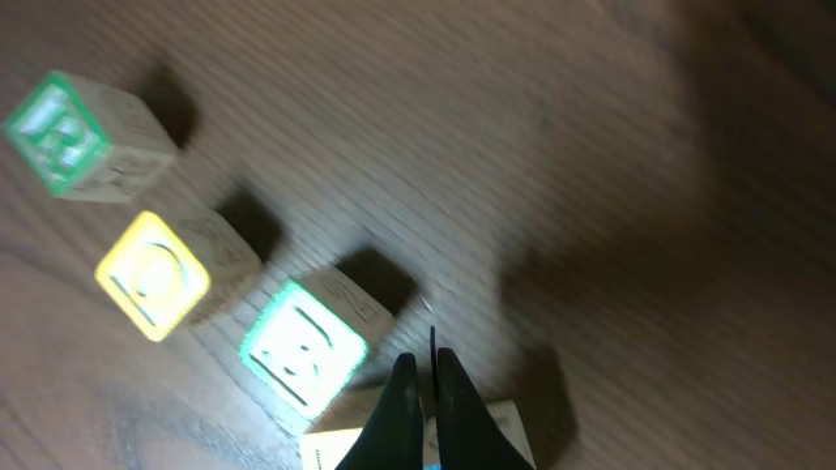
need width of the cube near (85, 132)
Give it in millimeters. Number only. 41
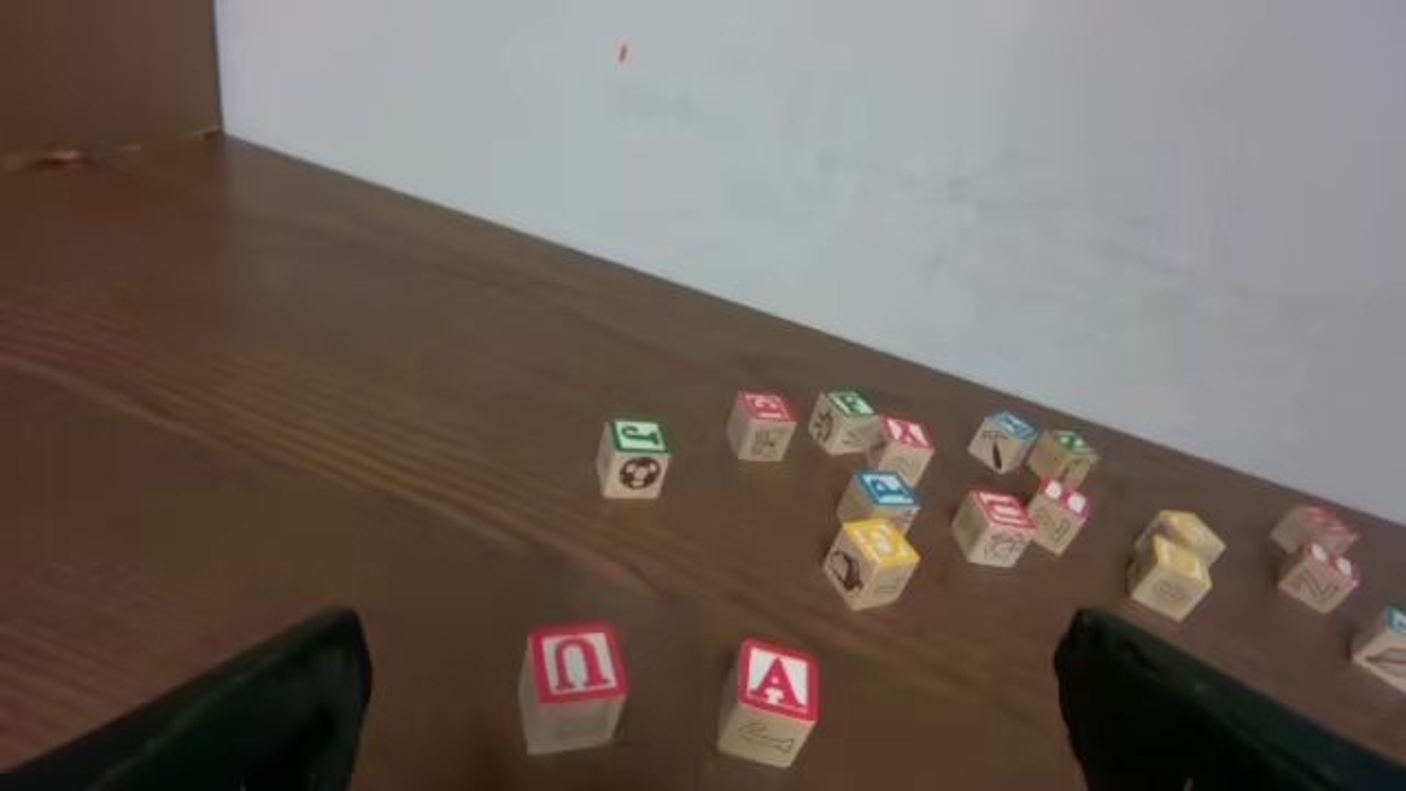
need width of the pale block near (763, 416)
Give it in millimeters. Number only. 41
